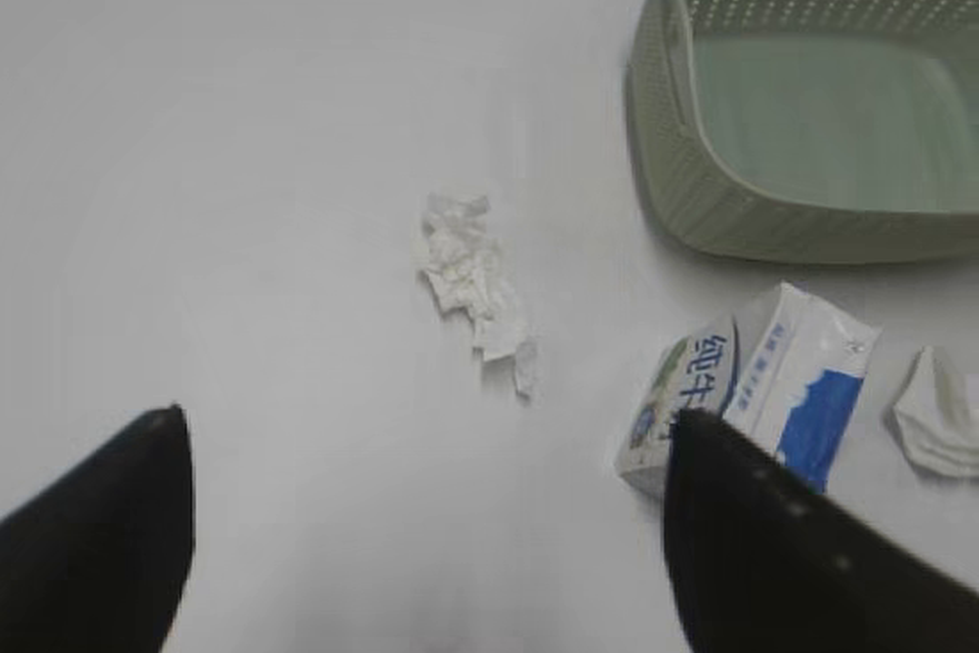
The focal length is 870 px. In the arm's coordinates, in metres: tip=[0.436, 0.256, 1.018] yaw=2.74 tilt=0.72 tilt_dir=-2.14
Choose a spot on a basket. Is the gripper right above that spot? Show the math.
Basket: at (803, 80)
Spot straight below the gripper: (329, 534)
Gap right in the image ≈ 0.236 m
Gap up in the image ≈ 0.227 m
Image right, in the arm's axes = (cos(yaw), sin(yaw)) = (cos(2.74), sin(2.74)) = (-0.920, 0.391)
Image up, in the arm's axes = (-sin(yaw), cos(yaw)) = (-0.391, -0.920)
Move = gap right × image right + gap up × image up = 0.236 × (-0.920, 0.391) + 0.227 × (-0.391, -0.920) = (-0.306, -0.117) m
Target = tip + move = (0.436, 0.256) + (-0.306, -0.117) = (0.130, 0.139) m
Distance to move = √((-0.306)² + (-0.117)²) = 0.328 m
Lined up (within 0.02 m)? 0.328 ≥ 0.02, so no
